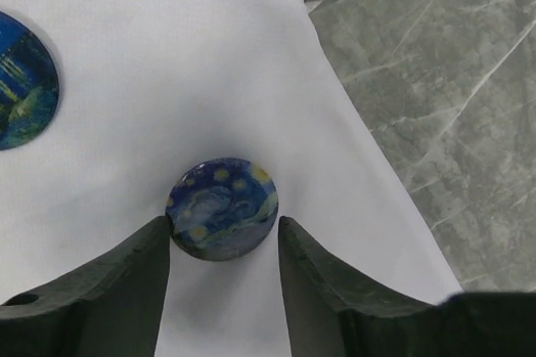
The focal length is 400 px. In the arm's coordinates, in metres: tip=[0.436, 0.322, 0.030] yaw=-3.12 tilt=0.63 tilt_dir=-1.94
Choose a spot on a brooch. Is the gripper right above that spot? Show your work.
Brooch: pixel (222, 206)
Going straight down, the gripper lands at: (221, 224)
Error right in the picture ~ 0.000 m
Error up in the picture ~ 0.007 m
Picture right, in the arm's axes = (cos(yaw), sin(yaw)) = (cos(-3.12), sin(-3.12)) = (-1.000, -0.022)
Picture up, in the arm's axes = (-sin(yaw), cos(yaw)) = (0.022, -1.000)
Move = error right * picture right + error up * picture up = 0.000 * (-1.000, -0.022) + 0.007 * (0.022, -1.000) = (0.000, -0.007) m
Target = tip + move = (0.436, 0.322) + (0.000, -0.007) = (0.436, 0.315) m
Length of the move = sqrt(0.000**2 + (-0.007)**2) = 0.007 m
Lined up (within 0.02 m)? 0.007 < 0.02, so yes
